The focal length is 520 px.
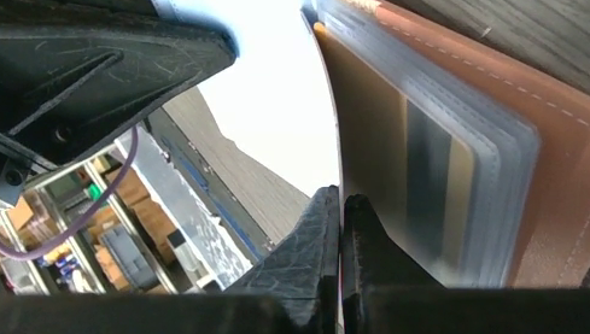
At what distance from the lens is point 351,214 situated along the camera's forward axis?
4.77 inches

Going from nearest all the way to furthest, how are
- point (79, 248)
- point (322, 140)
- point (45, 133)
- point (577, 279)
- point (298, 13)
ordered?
point (577, 279) < point (298, 13) < point (322, 140) < point (45, 133) < point (79, 248)

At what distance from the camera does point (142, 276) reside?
12.904ft

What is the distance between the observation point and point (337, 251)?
0.10 m

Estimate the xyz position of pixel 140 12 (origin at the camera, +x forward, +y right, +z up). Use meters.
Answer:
(0.179, -0.051, 0.052)

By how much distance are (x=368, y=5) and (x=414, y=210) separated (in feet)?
0.17

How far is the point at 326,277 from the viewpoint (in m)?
0.09

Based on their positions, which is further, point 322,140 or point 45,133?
point 45,133

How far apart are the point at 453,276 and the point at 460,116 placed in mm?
53

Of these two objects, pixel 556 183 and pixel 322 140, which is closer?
pixel 556 183

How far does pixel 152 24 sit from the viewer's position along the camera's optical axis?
16.8 centimetres

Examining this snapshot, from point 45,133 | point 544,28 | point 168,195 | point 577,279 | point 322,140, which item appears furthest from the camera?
point 168,195

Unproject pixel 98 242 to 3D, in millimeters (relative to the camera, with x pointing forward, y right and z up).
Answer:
(4070, -1435, -555)

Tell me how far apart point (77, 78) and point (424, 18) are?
0.12m

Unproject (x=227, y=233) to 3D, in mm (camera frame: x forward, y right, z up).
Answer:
(486, -59, -59)

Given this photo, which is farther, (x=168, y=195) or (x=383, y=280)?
(x=168, y=195)

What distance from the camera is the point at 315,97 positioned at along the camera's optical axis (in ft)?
0.49

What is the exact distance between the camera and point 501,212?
0.353 ft

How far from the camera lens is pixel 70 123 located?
196 millimetres

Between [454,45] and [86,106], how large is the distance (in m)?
0.14

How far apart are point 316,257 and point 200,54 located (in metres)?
0.10

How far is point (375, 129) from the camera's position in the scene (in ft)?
0.42

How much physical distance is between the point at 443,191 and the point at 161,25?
10.5cm
